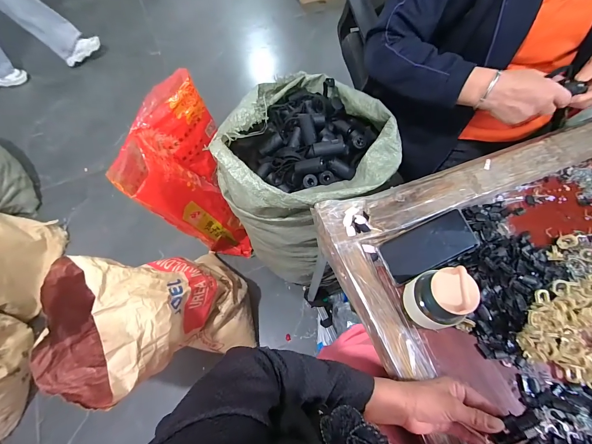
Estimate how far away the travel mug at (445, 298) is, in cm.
40.0
